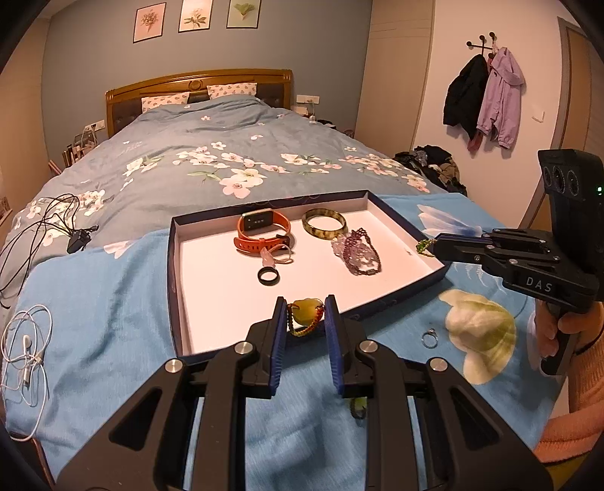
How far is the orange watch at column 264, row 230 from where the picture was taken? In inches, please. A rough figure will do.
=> The z-distance from the camera to the orange watch at column 264, row 230 is 12 in.
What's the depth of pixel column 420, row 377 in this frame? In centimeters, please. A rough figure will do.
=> In this image, the depth of pixel column 420, row 377 is roughly 7 cm.
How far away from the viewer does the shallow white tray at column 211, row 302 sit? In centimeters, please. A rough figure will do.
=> The distance between the lens and the shallow white tray at column 211, row 302 is 20 cm.
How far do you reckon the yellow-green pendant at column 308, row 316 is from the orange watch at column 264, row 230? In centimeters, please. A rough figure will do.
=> Straight-line distance, the yellow-green pendant at column 308, row 316 to the orange watch at column 264, row 230: 20 cm.
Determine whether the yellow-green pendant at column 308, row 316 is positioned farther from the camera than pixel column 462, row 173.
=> no
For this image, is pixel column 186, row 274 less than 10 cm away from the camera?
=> no
